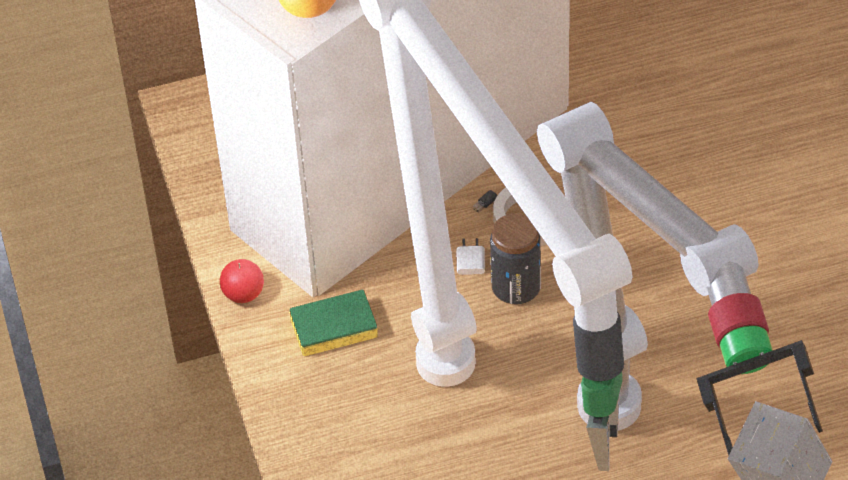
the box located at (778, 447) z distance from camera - 2.9 m
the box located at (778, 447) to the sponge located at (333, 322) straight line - 0.8 m
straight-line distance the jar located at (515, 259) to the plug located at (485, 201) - 0.2 m
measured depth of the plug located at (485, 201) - 3.6 m
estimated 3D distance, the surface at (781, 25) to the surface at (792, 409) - 0.7 m
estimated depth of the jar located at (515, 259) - 3.4 m
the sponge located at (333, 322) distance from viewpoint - 3.5 m
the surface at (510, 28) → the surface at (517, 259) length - 0.3 m
